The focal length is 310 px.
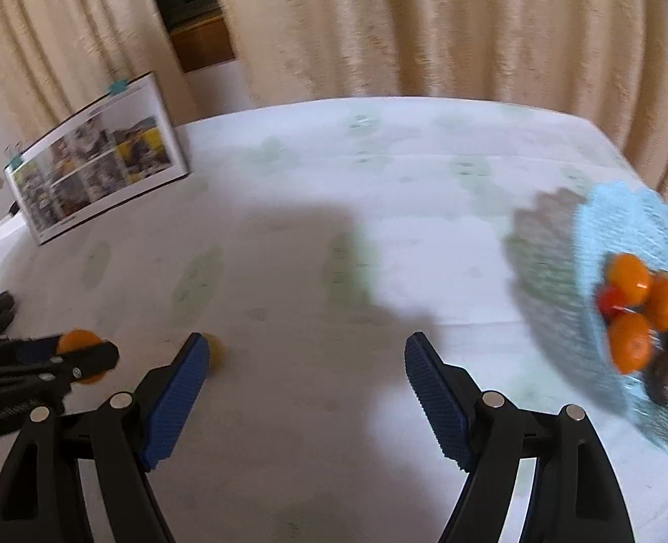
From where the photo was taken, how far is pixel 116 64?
0.416 metres

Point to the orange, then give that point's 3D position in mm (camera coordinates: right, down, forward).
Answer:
(77,340), at (-165, 48, 148)

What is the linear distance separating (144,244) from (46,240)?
0.820 feet

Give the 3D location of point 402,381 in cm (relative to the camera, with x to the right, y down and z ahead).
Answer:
(4.0, 6.3, 17.0)

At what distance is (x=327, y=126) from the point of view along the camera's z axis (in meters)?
0.353

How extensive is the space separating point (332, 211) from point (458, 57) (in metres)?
0.529

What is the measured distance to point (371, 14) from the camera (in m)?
0.447

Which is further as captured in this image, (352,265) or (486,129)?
(486,129)

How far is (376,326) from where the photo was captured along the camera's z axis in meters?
0.194

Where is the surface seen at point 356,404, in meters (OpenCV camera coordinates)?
(0.014, 0.075, 0.166)

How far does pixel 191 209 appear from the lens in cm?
29.5

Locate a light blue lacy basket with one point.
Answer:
(611, 228)

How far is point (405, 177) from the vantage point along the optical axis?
0.910 ft

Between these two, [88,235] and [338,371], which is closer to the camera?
[338,371]

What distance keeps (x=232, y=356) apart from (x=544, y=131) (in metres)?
0.432

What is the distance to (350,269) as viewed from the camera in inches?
8.78

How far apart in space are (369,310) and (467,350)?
69 mm

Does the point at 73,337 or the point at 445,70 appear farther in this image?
the point at 445,70

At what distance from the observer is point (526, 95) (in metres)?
0.540
